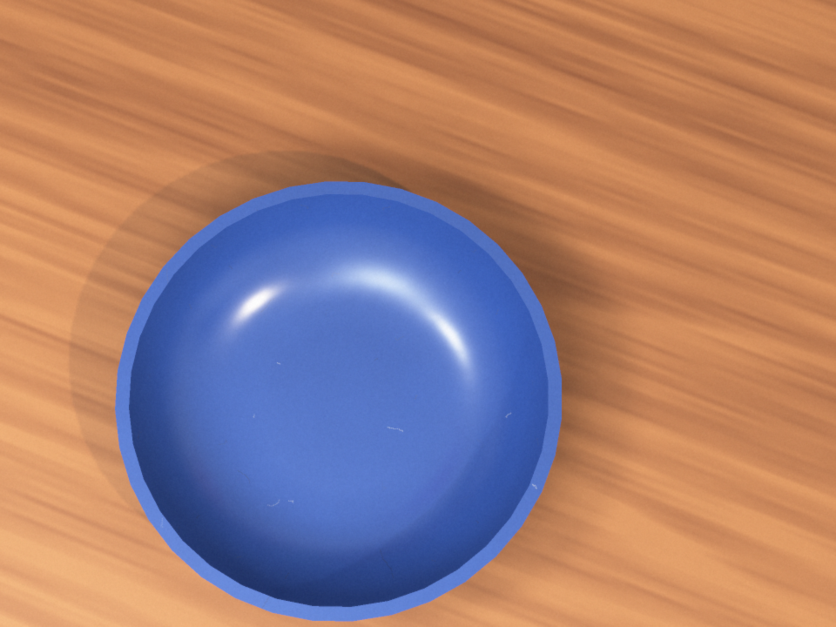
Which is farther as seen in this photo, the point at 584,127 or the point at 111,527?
the point at 584,127

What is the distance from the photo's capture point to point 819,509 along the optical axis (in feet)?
1.140

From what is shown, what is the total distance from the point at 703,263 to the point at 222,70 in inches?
4.95

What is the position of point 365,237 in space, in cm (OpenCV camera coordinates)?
(-1.2, -1.8, 35.0)

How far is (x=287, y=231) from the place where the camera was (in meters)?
0.347

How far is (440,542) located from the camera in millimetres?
334

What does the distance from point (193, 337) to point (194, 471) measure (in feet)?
0.100

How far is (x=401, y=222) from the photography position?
13.59 inches

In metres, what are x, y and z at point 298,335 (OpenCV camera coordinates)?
(-0.028, 0.005, 0.353)

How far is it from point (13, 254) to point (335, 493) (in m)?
0.097

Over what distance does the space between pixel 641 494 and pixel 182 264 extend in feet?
0.382

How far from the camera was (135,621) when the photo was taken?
0.341 metres

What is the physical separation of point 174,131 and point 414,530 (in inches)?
4.46

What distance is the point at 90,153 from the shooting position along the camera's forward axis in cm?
36.7

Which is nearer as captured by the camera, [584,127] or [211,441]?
[211,441]

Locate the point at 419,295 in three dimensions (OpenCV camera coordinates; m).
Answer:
(0.000, -0.004, 0.353)

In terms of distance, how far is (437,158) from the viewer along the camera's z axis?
1.205ft

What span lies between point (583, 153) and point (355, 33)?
0.064m

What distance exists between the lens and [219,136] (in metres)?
0.368

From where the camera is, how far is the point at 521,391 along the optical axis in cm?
34.0
